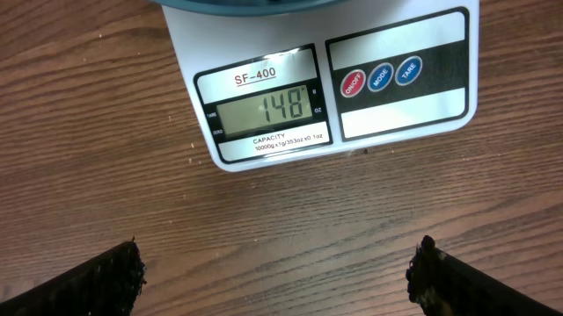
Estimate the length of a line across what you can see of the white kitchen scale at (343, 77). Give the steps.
Physical span ≈ 15.4 cm
Opposite edges: (187, 89), (477, 79)
Span in the image = √((477 - 187)² + (89 - 79)²) = 290 px
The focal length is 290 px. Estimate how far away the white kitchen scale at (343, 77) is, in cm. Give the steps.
Distance from the camera = focal length × physical span / span in the image = 290 × 15.4 / 290 = 15.4 cm
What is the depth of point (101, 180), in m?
0.21
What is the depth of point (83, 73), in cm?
18.5
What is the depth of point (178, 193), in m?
0.20
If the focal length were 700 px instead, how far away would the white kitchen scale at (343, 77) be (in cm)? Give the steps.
Distance from the camera = focal length × physical span / span in the image = 700 × 15.4 / 290 = 37.2 cm
